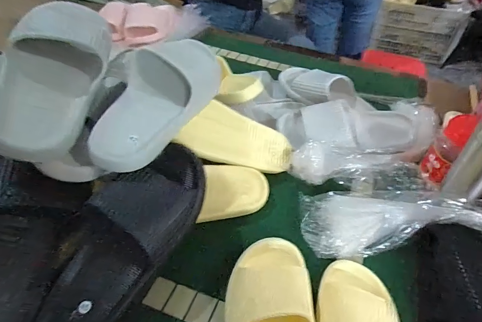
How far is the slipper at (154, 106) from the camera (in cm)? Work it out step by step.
Edge pixels: (204, 44), (91, 161)
Physical span parallel to the image plane ≈ 24.6 cm
Span in the image = √((204 − 91)² + (161 − 44)²) = 163 px
Focal length ≈ 310 px
Depth = focal length × physical span / span in the image = 310 × 24.6 / 163 = 46.8 cm
